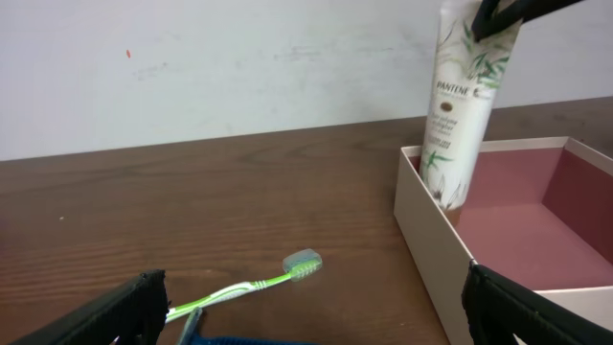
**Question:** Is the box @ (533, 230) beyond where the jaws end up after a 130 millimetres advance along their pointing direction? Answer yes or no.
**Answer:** yes

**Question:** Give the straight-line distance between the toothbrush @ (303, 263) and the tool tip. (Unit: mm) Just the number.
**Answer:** 226

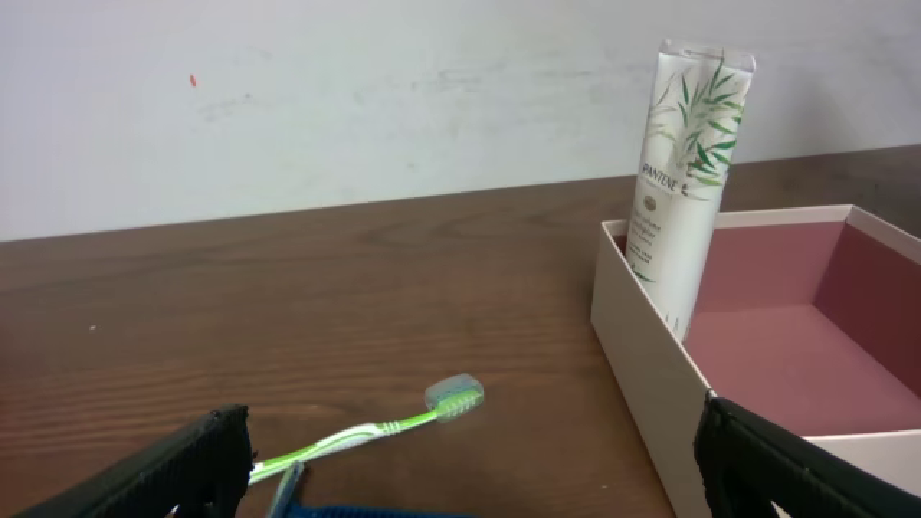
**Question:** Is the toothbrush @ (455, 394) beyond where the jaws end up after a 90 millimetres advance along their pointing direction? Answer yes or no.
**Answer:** yes

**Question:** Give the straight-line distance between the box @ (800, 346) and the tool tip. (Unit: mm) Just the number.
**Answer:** 361

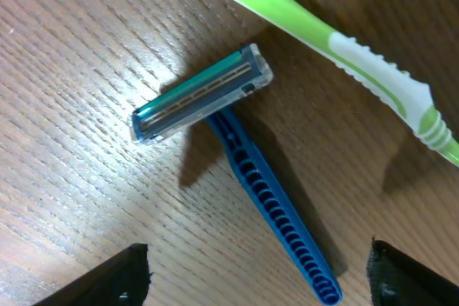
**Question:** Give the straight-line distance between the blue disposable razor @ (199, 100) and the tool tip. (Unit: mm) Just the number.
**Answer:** 54

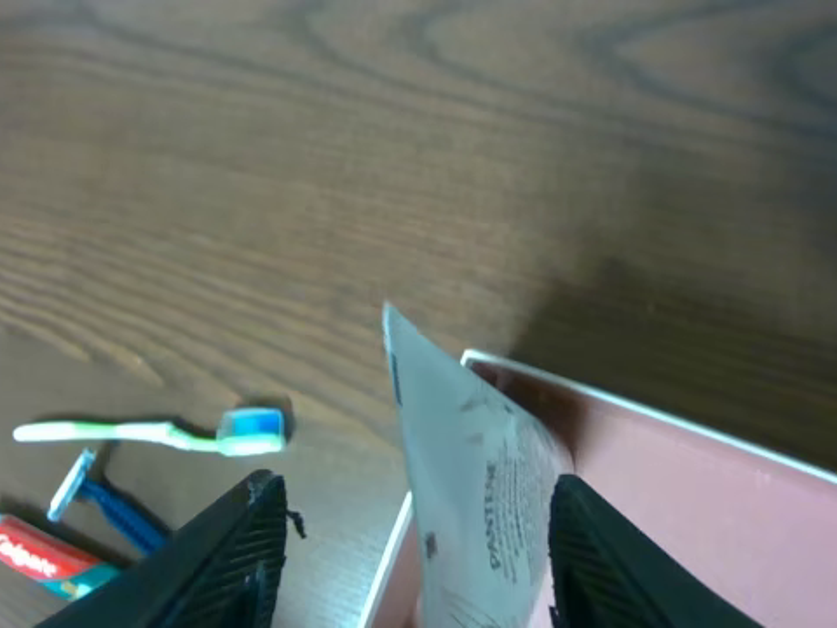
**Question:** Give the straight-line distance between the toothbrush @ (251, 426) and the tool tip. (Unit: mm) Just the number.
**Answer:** 237

